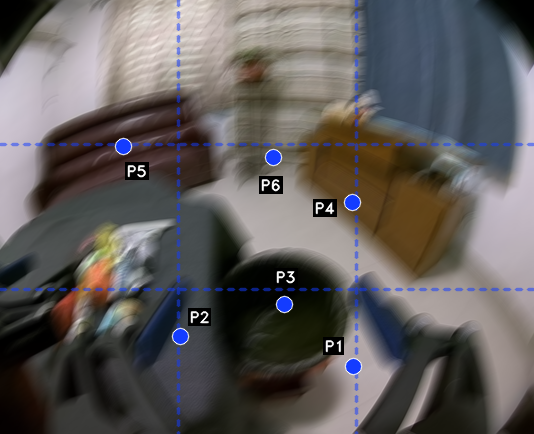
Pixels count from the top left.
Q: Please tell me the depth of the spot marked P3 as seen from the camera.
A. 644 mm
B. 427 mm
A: B.
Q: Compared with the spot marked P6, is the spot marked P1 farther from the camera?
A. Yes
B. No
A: B.
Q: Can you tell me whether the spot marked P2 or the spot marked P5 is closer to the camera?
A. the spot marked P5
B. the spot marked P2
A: B.
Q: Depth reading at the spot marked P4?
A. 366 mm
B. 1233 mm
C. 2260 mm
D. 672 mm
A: B.
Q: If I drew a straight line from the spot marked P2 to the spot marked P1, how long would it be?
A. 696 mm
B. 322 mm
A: A.
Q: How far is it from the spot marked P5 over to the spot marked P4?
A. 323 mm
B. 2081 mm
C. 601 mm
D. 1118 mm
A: B.
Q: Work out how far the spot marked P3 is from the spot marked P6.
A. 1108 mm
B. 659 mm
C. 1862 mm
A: C.
